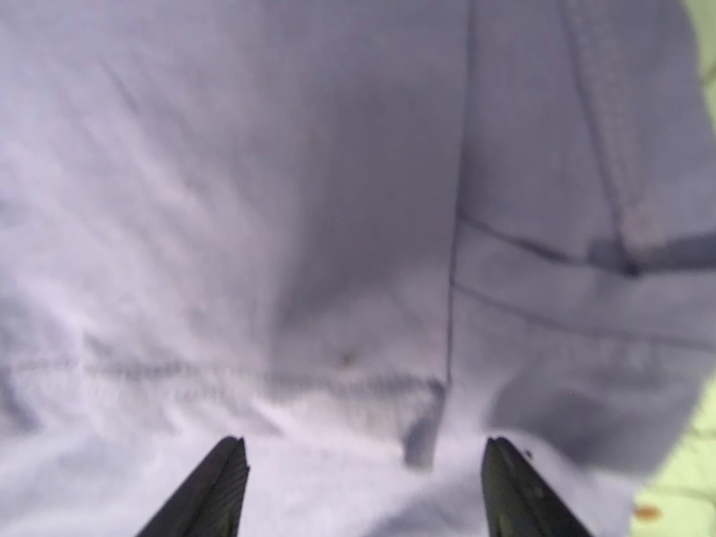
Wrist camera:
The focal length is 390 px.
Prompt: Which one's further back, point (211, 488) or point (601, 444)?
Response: point (601, 444)

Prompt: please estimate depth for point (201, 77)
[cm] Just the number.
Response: 8.7

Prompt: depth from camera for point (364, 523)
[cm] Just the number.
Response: 13.3

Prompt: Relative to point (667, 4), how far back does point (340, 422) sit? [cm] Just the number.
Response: 4.6

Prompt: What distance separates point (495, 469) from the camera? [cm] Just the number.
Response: 8.9

